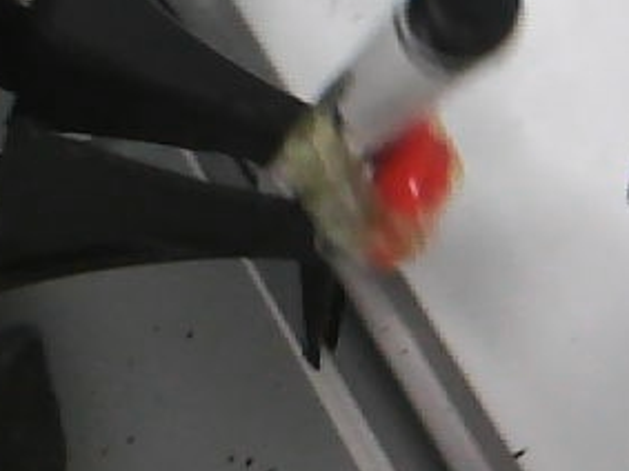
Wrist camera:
Between the point at column 527, row 349 and the point at column 296, row 34, the lens is nearest to the point at column 527, row 349.
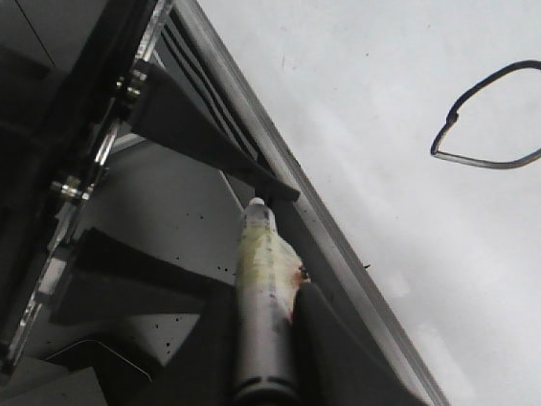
Between the point at column 239, row 311 and the point at column 28, row 257, the lens is nearest to the point at column 239, row 311.
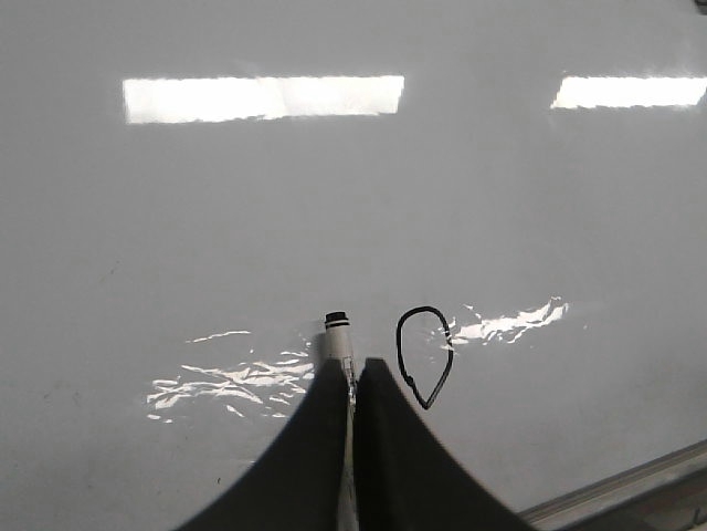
Between the point at column 298, row 21 and the point at column 284, row 388, the lens is nearest to the point at column 284, row 388.
